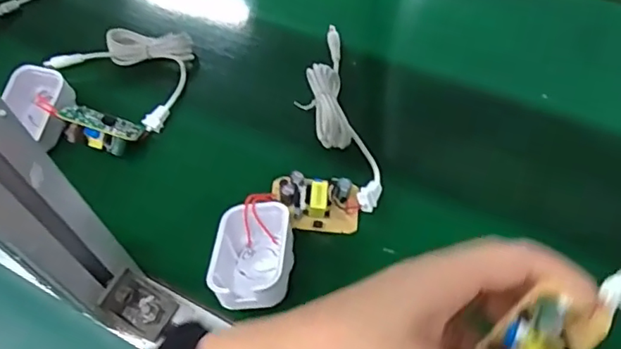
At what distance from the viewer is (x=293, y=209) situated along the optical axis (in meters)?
0.386

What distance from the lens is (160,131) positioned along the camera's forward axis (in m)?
0.465

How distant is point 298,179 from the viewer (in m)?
0.387

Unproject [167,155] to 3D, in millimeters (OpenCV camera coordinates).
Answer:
(-119, -16, 469)

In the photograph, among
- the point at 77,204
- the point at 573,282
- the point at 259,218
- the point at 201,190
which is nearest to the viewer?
the point at 573,282

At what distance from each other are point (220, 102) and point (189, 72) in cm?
3.9

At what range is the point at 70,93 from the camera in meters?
0.465

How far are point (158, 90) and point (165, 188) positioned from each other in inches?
4.11

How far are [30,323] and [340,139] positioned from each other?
334 mm

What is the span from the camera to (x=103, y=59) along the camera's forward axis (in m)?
0.517

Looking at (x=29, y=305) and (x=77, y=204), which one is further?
(x=29, y=305)

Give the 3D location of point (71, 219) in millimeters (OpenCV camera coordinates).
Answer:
(-128, 24, 301)

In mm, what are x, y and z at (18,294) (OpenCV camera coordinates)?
(-262, 108, 506)

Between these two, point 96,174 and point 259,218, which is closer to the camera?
point 259,218

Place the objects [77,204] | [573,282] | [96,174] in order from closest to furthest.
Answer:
[573,282] < [77,204] < [96,174]

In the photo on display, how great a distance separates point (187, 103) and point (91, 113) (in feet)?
0.257

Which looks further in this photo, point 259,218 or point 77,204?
point 259,218

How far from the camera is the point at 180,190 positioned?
479 millimetres

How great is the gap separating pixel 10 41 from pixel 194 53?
214 millimetres

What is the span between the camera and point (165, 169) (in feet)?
1.540

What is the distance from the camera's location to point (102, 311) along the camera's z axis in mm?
345

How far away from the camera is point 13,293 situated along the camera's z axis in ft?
1.655

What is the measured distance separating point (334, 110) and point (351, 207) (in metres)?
0.080
